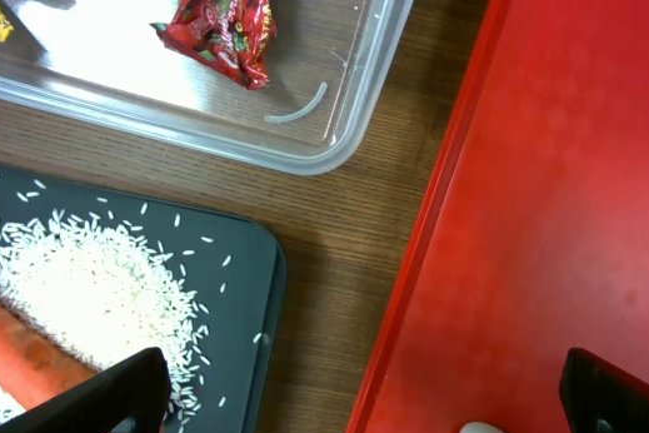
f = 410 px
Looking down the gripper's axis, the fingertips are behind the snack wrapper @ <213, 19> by 5.1 in.
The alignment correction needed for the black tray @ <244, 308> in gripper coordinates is 2.8 in to the left and 2.9 in down.
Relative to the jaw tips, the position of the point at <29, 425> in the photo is lower.
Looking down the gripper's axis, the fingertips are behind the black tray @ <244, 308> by 4.6 in.
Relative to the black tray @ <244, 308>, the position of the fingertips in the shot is lower.
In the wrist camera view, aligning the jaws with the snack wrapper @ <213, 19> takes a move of 2.7 in to the left and 3.0 in up.
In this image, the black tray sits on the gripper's left.
